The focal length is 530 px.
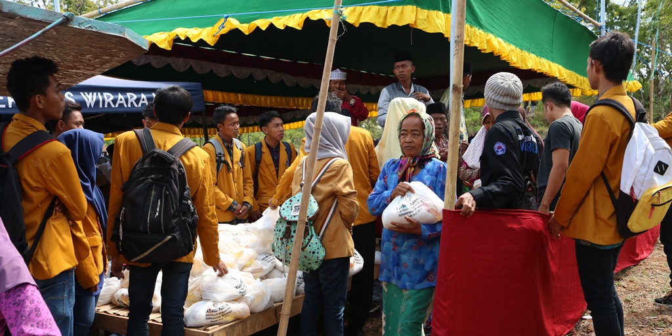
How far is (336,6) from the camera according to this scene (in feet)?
9.00

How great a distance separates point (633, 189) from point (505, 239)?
2.26 feet

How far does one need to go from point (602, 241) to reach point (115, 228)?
268 cm

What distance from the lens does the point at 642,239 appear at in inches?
253

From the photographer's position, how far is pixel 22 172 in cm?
237

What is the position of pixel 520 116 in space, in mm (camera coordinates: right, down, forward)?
(1100, -308, 3195)

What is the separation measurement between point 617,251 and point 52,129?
3.72 meters

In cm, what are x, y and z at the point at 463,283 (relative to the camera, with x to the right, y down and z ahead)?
(72, 65, 300)

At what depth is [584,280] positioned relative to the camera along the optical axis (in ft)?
9.75

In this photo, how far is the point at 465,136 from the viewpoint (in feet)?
16.7

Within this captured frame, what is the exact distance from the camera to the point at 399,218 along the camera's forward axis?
340 centimetres

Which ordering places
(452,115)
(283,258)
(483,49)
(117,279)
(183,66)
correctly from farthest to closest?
(183,66)
(483,49)
(117,279)
(283,258)
(452,115)

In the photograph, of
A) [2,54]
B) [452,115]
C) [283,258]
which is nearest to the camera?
[2,54]

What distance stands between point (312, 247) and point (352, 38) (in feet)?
15.8

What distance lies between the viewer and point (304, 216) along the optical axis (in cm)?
285

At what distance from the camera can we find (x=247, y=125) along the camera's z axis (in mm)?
13367

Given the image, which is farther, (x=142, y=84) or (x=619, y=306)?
(x=142, y=84)

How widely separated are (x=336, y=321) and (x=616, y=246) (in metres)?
1.74

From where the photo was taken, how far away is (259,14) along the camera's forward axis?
529cm

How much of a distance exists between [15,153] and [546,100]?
11.5 ft

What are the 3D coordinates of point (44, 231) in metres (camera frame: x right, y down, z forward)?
(-1.34, 0.29, 2.46)

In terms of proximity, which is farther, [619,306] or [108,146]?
[108,146]

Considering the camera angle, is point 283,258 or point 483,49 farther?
point 483,49
